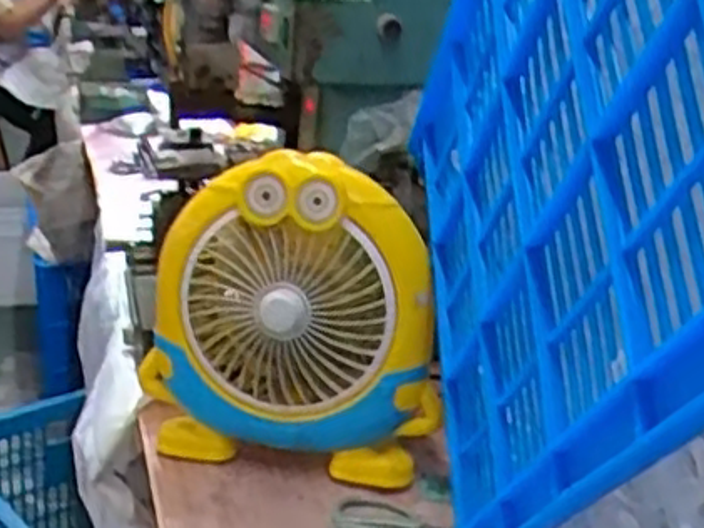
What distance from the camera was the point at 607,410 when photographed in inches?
16.68

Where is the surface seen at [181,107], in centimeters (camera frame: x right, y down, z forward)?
(-20.2, -18.6, 116.7)

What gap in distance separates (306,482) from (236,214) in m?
0.244

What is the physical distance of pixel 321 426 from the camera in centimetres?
85.7

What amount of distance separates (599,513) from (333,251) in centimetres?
37.9

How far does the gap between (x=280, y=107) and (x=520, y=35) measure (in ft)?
2.277

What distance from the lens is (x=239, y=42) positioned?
44.80 inches

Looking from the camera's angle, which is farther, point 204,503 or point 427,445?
point 427,445

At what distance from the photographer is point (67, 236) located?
2.131 meters

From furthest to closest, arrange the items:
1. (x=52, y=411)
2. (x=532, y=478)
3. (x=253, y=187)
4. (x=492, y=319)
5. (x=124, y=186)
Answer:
1. (x=124, y=186)
2. (x=52, y=411)
3. (x=253, y=187)
4. (x=492, y=319)
5. (x=532, y=478)

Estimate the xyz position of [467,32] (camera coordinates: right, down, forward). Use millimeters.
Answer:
(81, -163, 684)

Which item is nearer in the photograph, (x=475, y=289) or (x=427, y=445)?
(x=475, y=289)

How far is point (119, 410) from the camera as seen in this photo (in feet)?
3.327

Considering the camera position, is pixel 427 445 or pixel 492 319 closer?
pixel 492 319

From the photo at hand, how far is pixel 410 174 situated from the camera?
1.020m

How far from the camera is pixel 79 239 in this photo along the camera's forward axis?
211.4 centimetres

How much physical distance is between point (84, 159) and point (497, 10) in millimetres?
1494

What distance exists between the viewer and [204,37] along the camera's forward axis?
1.098 metres

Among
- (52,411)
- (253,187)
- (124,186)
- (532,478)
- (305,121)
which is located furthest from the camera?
(124,186)

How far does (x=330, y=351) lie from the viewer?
85.4 cm

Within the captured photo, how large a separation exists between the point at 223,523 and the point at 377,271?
0.799 ft

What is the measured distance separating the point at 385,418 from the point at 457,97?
0.292m

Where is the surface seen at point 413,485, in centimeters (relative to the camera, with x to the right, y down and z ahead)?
(5.5, 19.6, 86.2)
